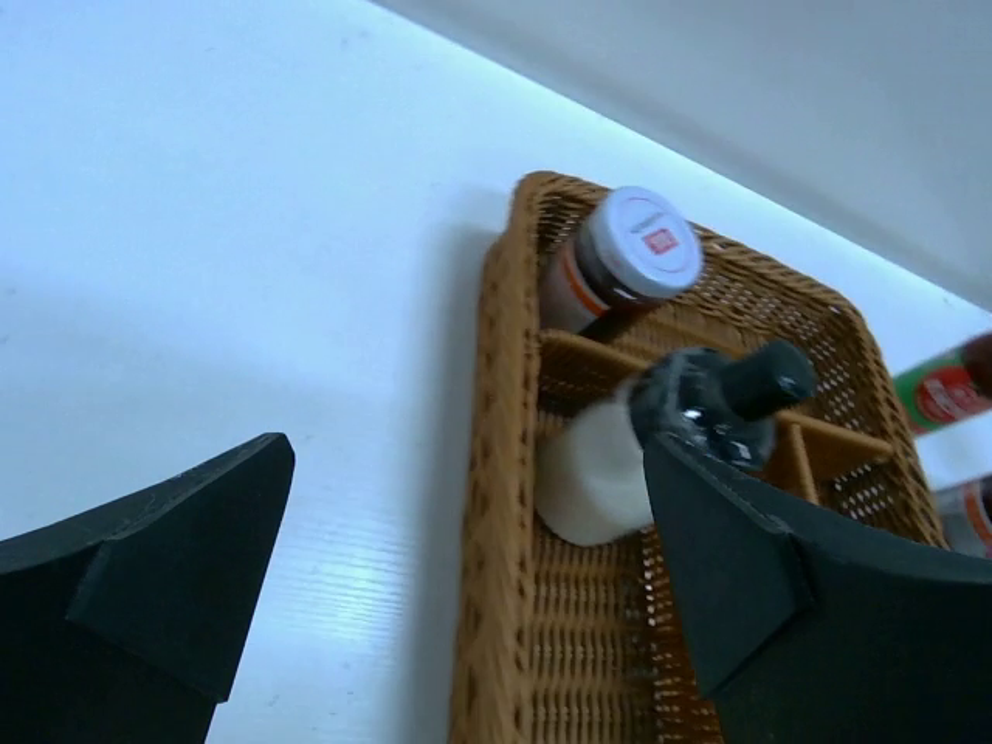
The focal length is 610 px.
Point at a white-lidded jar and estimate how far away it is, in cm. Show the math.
Pixel: (631, 256)
Edges: (575, 234), (650, 309)
Apparent size = √((650 - 575)² + (309 - 234)²) = 106 px
True size ≈ 5.4 cm
Distance from the camera = focal length · true size / apparent size = 610 · 5.4 / 106 = 31.1 cm
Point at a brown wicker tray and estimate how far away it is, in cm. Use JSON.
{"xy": [574, 657], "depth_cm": 28.4}
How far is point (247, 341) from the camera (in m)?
0.296
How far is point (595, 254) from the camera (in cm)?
29.8
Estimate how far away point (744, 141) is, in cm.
58.5
